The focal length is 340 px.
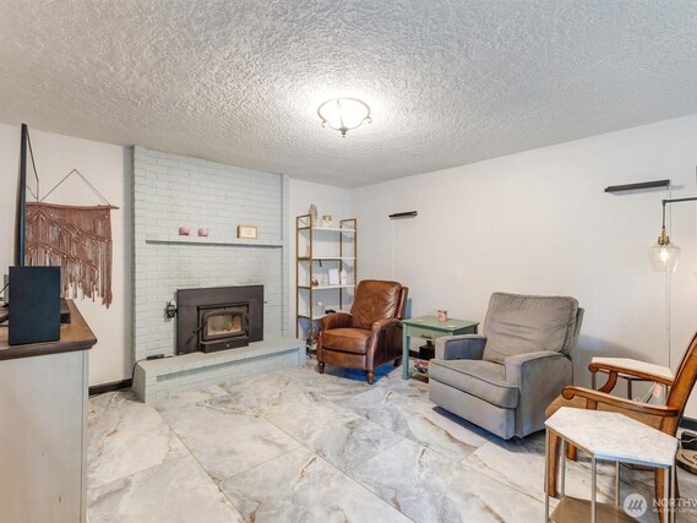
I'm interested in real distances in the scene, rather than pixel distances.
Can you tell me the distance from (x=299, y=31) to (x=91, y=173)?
2696 mm

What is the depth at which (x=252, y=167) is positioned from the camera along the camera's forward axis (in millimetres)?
4111

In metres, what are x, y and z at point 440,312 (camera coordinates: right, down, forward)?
(1.03, 0.58, 3.88)

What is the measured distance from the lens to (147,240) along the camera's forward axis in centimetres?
341

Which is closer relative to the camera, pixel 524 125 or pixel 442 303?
pixel 524 125

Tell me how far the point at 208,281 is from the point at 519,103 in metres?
3.40

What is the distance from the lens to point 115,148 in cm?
332

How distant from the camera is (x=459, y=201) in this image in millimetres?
4030

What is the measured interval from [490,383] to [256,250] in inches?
119

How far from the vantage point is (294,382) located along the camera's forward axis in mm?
3549

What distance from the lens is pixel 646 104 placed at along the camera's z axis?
2429 mm

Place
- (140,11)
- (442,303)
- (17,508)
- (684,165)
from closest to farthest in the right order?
(17,508)
(140,11)
(684,165)
(442,303)

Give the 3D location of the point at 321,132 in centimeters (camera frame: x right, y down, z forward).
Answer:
(-24, -111, 297)

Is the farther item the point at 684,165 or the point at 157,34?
the point at 684,165

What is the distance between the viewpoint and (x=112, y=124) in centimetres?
277

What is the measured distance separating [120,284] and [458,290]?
361cm

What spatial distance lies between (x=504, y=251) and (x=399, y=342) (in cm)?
153

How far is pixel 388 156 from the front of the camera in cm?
365

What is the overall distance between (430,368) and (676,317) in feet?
6.22

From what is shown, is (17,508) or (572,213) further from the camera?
(572,213)

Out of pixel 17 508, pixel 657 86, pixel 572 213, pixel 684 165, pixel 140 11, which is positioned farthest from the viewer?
pixel 572 213

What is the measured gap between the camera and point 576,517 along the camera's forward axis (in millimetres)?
1628

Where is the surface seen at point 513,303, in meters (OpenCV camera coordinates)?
(1.49, 0.38, 3.12)
